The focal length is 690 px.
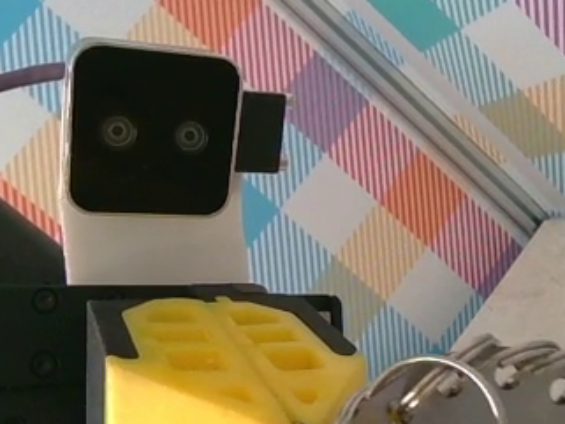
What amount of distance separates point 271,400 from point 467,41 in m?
0.644

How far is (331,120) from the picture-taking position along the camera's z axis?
84.0cm

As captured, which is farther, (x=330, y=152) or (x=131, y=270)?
(x=330, y=152)

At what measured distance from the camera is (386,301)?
84.8cm

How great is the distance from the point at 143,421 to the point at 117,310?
0.042 m

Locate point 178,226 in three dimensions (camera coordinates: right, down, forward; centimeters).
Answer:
(-2.8, 0.4, 18.6)

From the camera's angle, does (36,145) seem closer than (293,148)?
Yes

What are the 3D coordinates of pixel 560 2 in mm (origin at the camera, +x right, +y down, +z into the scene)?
(226, -170, 567)

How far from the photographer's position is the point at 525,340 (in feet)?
2.256

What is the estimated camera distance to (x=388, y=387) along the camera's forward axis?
12.3 cm

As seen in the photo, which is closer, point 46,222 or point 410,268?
point 46,222

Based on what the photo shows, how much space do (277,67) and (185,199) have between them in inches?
26.15

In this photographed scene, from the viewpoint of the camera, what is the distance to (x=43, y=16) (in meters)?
0.764

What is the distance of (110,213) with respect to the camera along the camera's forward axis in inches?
7.08

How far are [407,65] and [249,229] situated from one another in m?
0.265

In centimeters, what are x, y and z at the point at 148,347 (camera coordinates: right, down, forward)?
(-2.5, 2.5, 12.7)

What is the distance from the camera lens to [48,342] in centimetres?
16.4

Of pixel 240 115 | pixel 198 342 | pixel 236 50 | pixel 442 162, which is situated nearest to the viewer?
pixel 198 342

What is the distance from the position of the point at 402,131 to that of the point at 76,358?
2.419 ft

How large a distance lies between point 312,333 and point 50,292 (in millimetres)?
65

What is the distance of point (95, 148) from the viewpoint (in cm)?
17.3

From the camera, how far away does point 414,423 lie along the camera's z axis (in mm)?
122

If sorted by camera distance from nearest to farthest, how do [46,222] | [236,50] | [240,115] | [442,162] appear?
1. [240,115]
2. [46,222]
3. [236,50]
4. [442,162]
